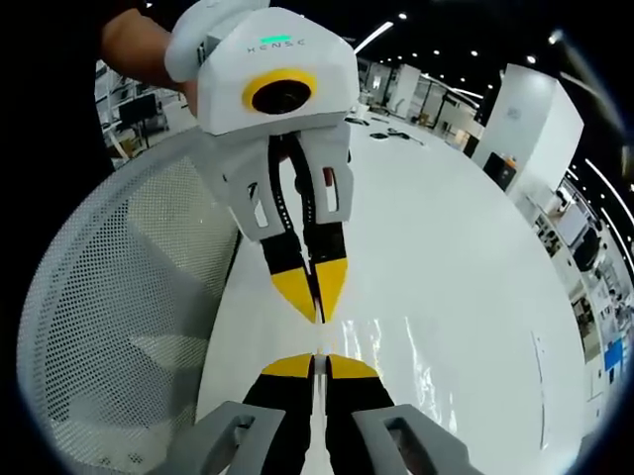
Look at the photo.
From the camera's point of view, how much farther is the spot at pixel [437, 291] than the spot at pixel [161, 294], in meters? Format: JSON
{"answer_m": 0.105}
From where this photo was taken, how far away is the spot at pixel [264, 259], in meters? Format: JSON
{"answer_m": 0.260}
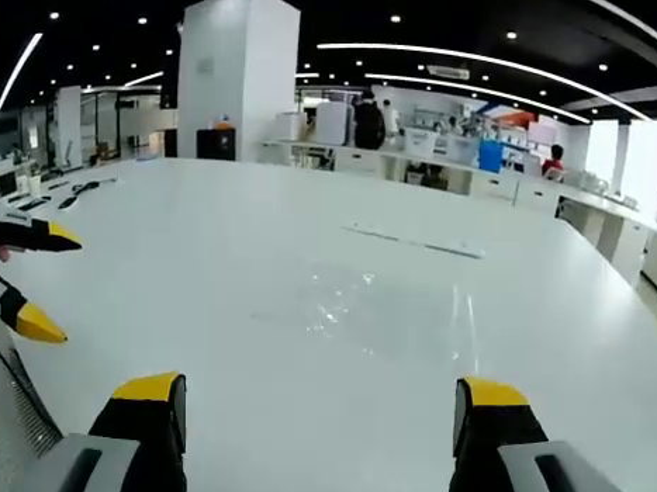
From the camera's point of view, how much farther is the spot at pixel [380, 115] than the spot at pixel [387, 430], in meters? Format: JSON
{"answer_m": 2.053}
From where this photo was taken, how far away is the spot at pixel [158, 207], in meters? Format: JSON
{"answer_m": 0.686}
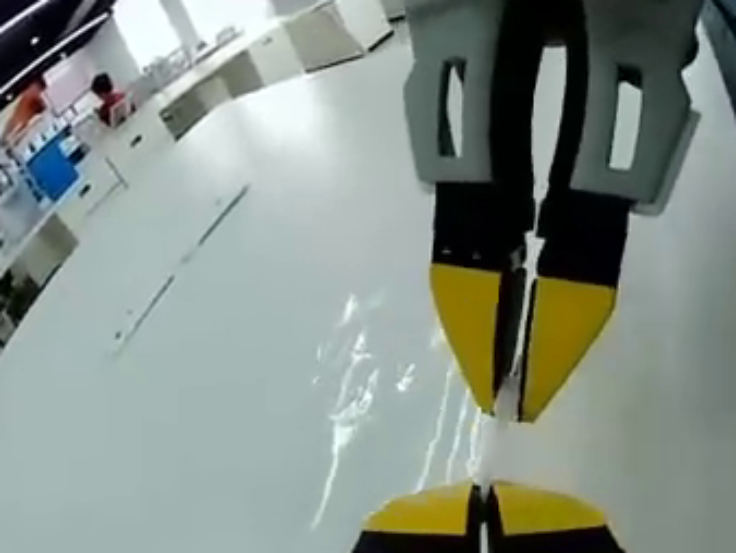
From the camera's point of view, how much farther is the spot at pixel [262, 79] than the spot at pixel [416, 42], in meters? Format: JSON
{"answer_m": 3.115}
From where this photo was taken, how far away is the spot at pixel [499, 316], in meters? Format: JSON
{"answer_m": 0.130}
